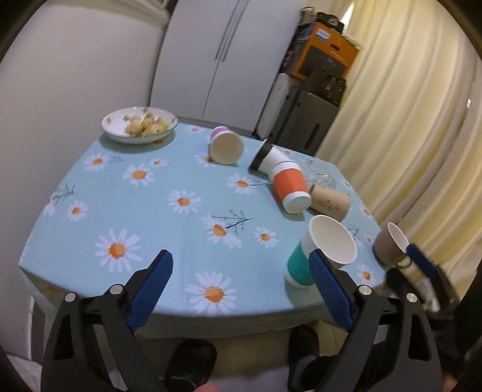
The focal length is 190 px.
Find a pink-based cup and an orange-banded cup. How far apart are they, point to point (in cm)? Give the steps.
Pink-based cup: pixel (226, 144), depth ~ 38.6 cm
Orange-banded cup: pixel (286, 177), depth ~ 35.2 cm
Difference in the image plane ~ 14.1 cm
Depth difference = 38.6 - 35.2 = 3.4 cm
Straight-line distance = sqrt(difference in the image plane**2 + depth difference**2) = sqrt(14.1**2 + 3.4**2) = 14.5 cm
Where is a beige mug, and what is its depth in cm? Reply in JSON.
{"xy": [390, 244], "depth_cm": 30.9}
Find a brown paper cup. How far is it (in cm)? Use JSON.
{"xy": [333, 203], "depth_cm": 35.8}
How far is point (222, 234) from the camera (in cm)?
27.3
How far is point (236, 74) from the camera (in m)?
1.298
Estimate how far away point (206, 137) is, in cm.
48.8
